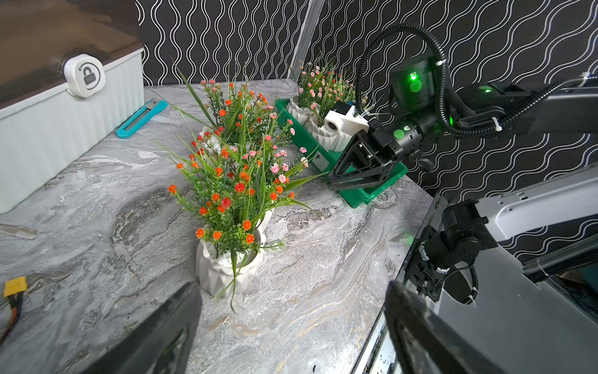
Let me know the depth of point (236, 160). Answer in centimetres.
Around 26.8 cm.
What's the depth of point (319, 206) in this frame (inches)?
Roughly 18.9 in.
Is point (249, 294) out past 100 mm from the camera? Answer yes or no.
yes
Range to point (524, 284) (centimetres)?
Its depth is about 55.8 cm.
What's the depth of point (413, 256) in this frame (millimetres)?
It's roughly 474 mm from the lens.
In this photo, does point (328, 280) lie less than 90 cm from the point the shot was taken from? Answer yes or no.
yes
